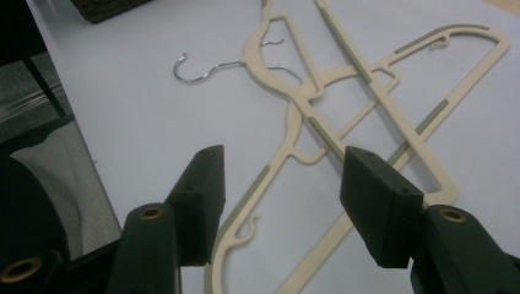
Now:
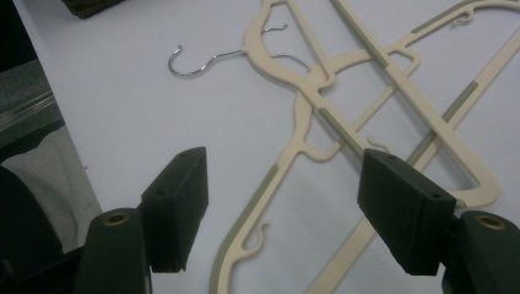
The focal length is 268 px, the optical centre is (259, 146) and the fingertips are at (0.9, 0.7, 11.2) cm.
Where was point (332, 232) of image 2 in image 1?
[315, 225]
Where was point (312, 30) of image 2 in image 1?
[305, 45]
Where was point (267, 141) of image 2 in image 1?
[261, 144]
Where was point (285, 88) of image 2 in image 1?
[279, 98]
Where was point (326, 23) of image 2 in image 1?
[319, 40]
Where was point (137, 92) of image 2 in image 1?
[144, 95]
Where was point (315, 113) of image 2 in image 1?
[305, 121]
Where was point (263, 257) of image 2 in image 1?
[252, 246]
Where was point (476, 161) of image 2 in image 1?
[441, 168]
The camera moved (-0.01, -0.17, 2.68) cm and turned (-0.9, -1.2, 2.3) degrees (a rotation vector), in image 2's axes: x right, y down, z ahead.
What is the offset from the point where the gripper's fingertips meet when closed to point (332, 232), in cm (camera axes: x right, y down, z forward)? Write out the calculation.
Match in image 1: (315, 225)
Lens distortion: small
Corrected for the turn = (315, 225) rotated by (0.9, 1.2, -2.3) degrees = (324, 218)
Parallax in y = 218 − 232 = -14 px
Pixels from centre = 218 − 146 = 72 px
Depth = (focal length × move down − pixels from centre × move ahead) ÷ parallax = (268 × (-0.17) − 72 × 2.68) ÷ (-14) = (-45.56 − 192.96) ÷ (-14) = -238.52 ÷ (-14) = 17.0 cm
Right of the camera = (x − centre x) × depth ÷ focal length = (332 − 259) × 17.0 ÷ 268 = 4.6 cm
Down from the camera = (y − centre y) × depth ÷ focal length = (232 − 146) × 17.0 ÷ 268 = 5.5 cm
Offset = (right, down, depth) − fingertips = (4.6, 5.5, 17.0) − (0.9, 0.7, 11.2) = (3.7, 4.8, 5.8) cm
Between the fingers? no
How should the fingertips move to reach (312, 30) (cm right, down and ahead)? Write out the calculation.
Match in image 1: (305, 45)
Lens distortion: small
Corrected for the turn = (305, 45) rotated by (0.9, 1.2, -2.3) degrees = (307, 38)
Parallax in y = 38 − 30 = 8 px, too small to triangulate
Depth by eye ≈ 29.1 cm
Right of the camera ≈ 5.8 cm
Down from the camera ≈ -12.8 cm
Offset = (right, down, depth) − fingertips = (5.8, -12.8, 29.1) − (0.9, 0.7, 11.2) = (4.9, -13.5, 17.9) cm
Between the fingers? no
